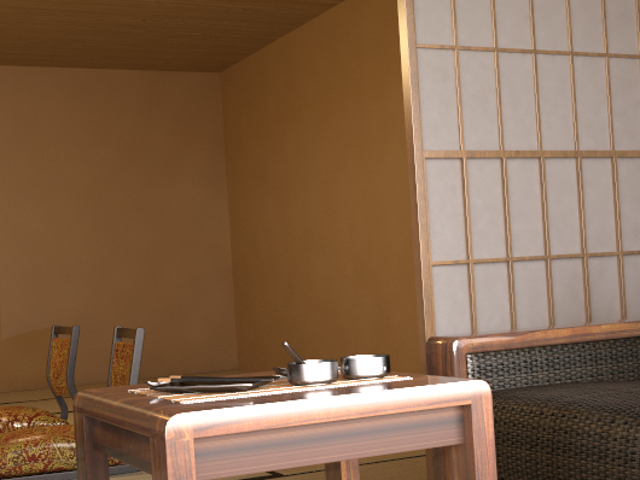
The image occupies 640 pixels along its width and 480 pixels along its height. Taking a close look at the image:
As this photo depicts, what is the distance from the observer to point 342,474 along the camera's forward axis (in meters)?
2.08

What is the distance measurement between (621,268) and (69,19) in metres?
4.88

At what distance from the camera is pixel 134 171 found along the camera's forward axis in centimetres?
867

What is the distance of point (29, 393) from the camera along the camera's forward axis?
7.82 m

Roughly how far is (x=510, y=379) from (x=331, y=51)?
5.02 meters

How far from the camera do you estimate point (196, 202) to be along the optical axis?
888 centimetres

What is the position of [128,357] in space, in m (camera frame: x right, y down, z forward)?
(-0.77, 0.47, 4.27)

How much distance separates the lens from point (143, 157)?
8701 millimetres

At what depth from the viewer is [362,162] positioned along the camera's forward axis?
6872 millimetres

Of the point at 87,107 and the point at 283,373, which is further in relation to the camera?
the point at 87,107

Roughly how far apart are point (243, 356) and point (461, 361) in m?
6.54

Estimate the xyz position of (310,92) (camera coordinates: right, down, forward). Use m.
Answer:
(-0.06, -1.03, 7.51)

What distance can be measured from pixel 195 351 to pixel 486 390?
23.8ft

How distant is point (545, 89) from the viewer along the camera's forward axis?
4.25m

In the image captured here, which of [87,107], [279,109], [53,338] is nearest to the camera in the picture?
[53,338]

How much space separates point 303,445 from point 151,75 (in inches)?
296

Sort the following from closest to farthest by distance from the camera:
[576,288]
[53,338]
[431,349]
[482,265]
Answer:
[431,349] → [482,265] → [576,288] → [53,338]

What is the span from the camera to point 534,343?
2.49 meters

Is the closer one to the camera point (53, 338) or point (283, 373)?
point (283, 373)

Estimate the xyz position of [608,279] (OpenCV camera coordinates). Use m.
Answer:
(1.11, 0.15, 4.13)

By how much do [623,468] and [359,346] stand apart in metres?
5.16

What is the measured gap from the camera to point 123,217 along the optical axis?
28.2 ft

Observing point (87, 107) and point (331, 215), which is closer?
point (331, 215)
